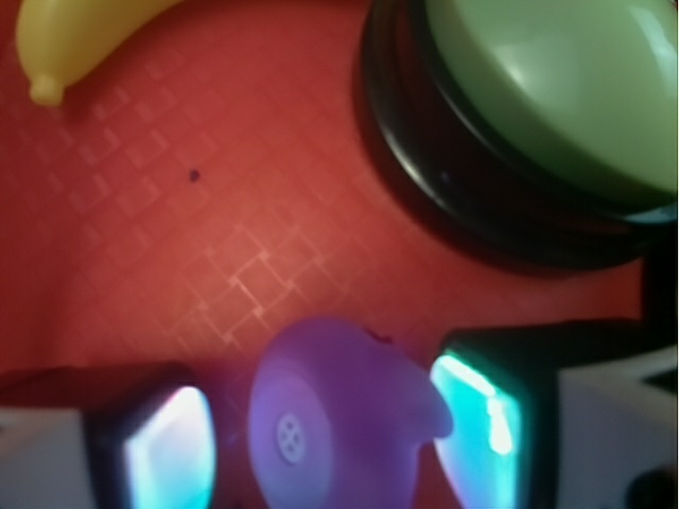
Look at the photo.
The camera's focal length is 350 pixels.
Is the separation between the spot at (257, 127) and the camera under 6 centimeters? No.
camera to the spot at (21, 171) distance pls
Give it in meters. 0.078 meters.
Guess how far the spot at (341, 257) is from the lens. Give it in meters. 0.078 meters.
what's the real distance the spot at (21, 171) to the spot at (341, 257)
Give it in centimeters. 7.9 centimeters.
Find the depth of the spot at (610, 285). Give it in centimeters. 8.0 centimeters.
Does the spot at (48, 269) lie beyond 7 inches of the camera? No.
